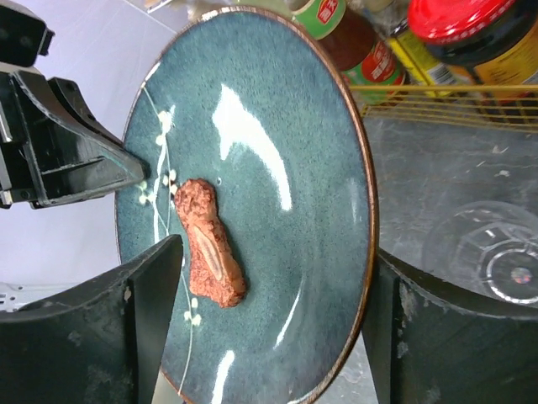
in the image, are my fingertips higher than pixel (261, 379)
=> Yes.
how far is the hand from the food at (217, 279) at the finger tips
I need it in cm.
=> The gap is 4.2 centimeters.
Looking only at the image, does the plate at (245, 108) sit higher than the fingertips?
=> Yes.
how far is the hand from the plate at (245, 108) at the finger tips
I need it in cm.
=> The gap is 6.8 centimeters.
